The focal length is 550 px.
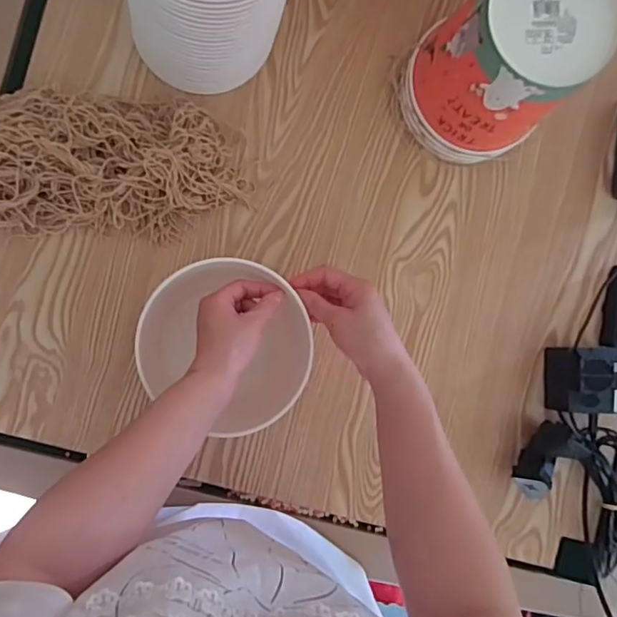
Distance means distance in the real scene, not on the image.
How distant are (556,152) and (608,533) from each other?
46.9cm

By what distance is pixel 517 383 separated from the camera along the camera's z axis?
719mm

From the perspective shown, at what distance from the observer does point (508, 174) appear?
72.6 centimetres

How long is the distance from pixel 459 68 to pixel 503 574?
0.469 metres

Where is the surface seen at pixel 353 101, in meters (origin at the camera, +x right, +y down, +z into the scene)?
(0.045, -0.242, 0.677)

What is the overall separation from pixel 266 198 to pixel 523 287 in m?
0.334

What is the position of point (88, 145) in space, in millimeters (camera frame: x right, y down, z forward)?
(-236, -171, 563)

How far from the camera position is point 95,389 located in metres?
0.593

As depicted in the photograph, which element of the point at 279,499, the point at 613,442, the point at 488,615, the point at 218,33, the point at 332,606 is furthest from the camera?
the point at 613,442

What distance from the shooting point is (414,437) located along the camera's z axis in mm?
477

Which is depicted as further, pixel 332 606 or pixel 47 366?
pixel 47 366

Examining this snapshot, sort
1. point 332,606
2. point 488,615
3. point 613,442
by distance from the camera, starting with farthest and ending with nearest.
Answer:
point 613,442 → point 488,615 → point 332,606

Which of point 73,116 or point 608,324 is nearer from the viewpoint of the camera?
point 73,116

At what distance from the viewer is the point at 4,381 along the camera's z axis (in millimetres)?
570

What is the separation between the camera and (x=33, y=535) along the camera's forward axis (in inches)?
14.36

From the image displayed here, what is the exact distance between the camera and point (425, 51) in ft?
2.116

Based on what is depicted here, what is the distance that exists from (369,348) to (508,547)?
380 mm

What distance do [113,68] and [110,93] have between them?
30 mm

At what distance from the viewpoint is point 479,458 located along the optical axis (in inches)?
27.65

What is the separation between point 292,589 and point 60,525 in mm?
173

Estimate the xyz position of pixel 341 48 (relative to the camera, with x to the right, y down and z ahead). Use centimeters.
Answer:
(3.1, -30.5, 68.2)

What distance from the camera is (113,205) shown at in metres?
0.571

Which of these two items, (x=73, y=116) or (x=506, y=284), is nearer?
(x=73, y=116)
